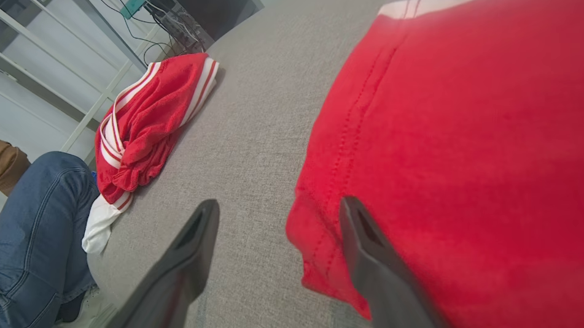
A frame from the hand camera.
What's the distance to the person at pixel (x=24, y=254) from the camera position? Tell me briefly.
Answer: Somewhere near 614 mm.
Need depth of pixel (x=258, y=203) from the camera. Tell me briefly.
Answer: About 206 mm from the camera.
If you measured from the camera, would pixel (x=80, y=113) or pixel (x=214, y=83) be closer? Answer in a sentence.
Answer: Pixel (x=214, y=83) is closer to the camera.
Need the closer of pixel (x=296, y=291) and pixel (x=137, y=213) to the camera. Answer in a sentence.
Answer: It's pixel (x=296, y=291).
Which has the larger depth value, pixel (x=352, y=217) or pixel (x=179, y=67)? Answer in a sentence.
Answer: Pixel (x=179, y=67) is farther.
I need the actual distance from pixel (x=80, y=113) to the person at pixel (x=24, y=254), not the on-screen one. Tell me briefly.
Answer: Best guess: 1933 mm.
